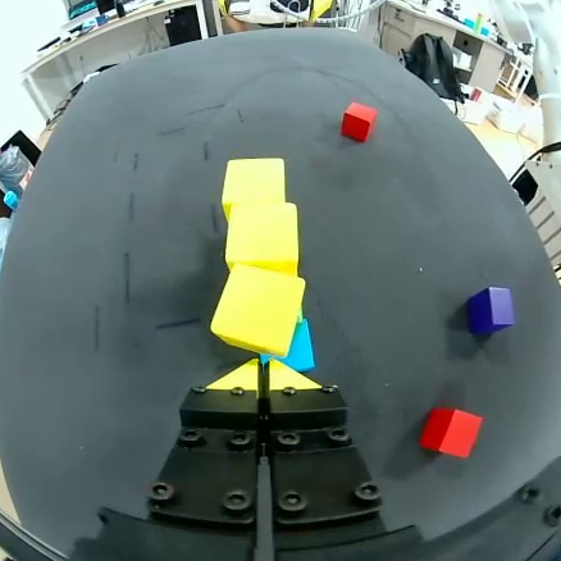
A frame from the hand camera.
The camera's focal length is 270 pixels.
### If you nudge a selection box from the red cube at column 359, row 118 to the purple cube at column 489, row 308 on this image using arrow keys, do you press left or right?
right

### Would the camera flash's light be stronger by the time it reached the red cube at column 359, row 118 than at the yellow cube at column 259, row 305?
no

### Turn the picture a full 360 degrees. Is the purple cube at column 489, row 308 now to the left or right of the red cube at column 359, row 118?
right

